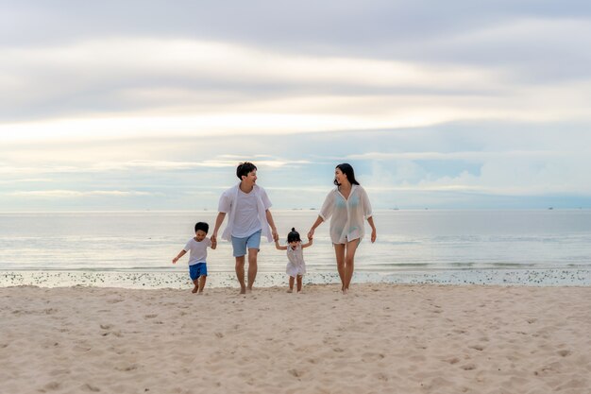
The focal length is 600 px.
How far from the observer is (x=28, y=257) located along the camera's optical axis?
31.9 m

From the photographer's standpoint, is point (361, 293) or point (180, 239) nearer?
point (361, 293)

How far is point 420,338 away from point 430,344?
276 mm

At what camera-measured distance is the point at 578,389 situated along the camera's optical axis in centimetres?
664

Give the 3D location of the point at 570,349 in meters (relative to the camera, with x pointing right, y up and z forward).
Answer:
(3.61, -2.00, 7.90)

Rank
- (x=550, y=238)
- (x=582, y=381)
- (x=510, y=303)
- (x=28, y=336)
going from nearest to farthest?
(x=582, y=381), (x=28, y=336), (x=510, y=303), (x=550, y=238)

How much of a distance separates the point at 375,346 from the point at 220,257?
2347 centimetres

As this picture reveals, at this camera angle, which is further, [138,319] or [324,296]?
[324,296]

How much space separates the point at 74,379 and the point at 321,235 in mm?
50625

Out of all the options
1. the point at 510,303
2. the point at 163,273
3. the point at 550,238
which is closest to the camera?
the point at 510,303

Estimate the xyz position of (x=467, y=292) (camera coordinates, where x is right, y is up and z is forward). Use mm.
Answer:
(3603, -1994, 12586)

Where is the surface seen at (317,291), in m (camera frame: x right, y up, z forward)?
(0.47, -2.00, 12.76)

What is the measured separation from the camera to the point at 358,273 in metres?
22.4

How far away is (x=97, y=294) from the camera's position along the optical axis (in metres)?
12.6

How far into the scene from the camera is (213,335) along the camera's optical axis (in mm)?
8586

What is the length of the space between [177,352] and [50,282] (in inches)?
542

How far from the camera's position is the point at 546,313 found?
9.96 m

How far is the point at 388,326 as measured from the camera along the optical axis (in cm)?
908

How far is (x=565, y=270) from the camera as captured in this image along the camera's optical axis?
23.1 m

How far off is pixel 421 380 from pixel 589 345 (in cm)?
279

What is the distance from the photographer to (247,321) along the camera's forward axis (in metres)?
9.41

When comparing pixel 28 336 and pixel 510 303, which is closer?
pixel 28 336

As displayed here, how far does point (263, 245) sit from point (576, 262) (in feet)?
62.6
